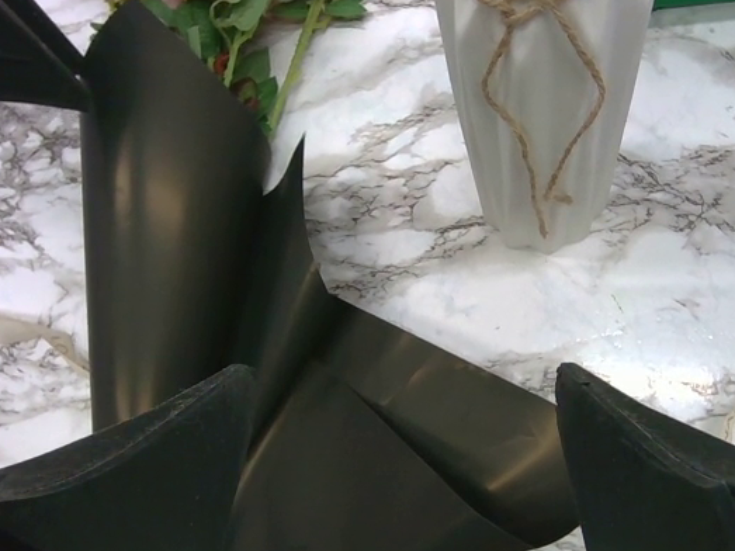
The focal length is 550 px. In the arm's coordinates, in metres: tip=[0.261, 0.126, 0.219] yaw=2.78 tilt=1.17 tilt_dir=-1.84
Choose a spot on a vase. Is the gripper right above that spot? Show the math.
Vase: pixel (547, 92)
Where the gripper would land: (477, 427)
Offset right in the image ≈ 0.046 m
Offset up in the image ≈ 0.104 m
Image right, in the arm's axes = (cos(yaw), sin(yaw)) = (cos(2.78), sin(2.78)) = (-0.935, 0.354)
Image up, in the arm's axes = (-sin(yaw), cos(yaw)) = (-0.354, -0.935)
Move = offset right × image right + offset up × image up = 0.046 × (-0.935, 0.354) + 0.104 × (-0.354, -0.935) = (-0.080, -0.081) m
New position = tip + move = (0.261, 0.126) + (-0.080, -0.081) = (0.181, 0.045) m
Distance to move = √((-0.080)² + (-0.081)²) = 0.114 m
Lined up (within 0.02 m)? 0.114 ≥ 0.02, so no
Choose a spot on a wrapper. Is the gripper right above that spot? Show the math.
Wrapper: pixel (283, 342)
Where the gripper would land: (477, 427)
Offset right in the image ≈ -0.119 m
Offset up in the image ≈ 0.054 m
Image right, in the arm's axes = (cos(yaw), sin(yaw)) = (cos(2.78), sin(2.78)) = (-0.935, 0.354)
Image up, in the arm's axes = (-sin(yaw), cos(yaw)) = (-0.354, -0.935)
Move = offset right × image right + offset up × image up = -0.119 × (-0.935, 0.354) + 0.054 × (-0.354, -0.935) = (0.092, -0.093) m
New position = tip + move = (0.261, 0.126) + (0.092, -0.093) = (0.353, 0.033) m
Distance to move = √(0.092² + (-0.093)²) = 0.131 m
Lined up (within 0.02 m)? 0.131 ≥ 0.02, so no
